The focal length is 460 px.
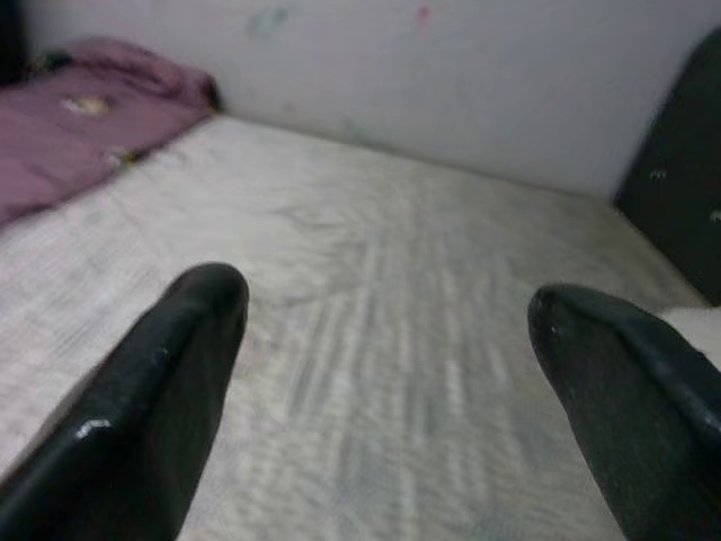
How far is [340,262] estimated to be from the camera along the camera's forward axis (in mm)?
836

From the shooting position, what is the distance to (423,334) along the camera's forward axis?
71.1cm

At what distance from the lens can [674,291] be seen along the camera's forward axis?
1.001m

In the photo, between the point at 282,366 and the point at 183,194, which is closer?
the point at 282,366

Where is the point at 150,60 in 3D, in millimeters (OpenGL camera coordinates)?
(-601, 596, -1297)

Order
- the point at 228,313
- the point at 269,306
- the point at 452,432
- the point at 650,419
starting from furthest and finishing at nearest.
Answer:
the point at 269,306 → the point at 452,432 → the point at 228,313 → the point at 650,419

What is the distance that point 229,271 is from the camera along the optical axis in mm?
98

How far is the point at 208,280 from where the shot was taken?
0.090 m

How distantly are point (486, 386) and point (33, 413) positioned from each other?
54.4 centimetres

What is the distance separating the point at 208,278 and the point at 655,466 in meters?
0.081

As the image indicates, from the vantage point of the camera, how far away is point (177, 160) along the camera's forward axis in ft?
3.508

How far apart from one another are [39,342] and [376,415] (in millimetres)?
423

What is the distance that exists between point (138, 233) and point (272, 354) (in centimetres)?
36.7

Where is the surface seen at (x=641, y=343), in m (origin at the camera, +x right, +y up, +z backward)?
(0.042, -0.011, -0.068)

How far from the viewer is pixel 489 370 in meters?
0.673

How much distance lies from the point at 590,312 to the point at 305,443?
0.479 metres

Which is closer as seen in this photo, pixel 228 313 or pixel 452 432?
pixel 228 313

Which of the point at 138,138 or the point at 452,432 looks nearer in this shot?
the point at 452,432

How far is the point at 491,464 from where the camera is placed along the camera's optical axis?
1.755ft

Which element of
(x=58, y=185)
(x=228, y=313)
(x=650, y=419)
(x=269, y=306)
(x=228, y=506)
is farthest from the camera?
(x=58, y=185)

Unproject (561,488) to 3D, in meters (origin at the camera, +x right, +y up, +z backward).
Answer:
(0.231, -0.253, -0.529)

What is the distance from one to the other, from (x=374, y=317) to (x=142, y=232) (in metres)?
0.430

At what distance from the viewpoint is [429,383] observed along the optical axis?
0.625 m
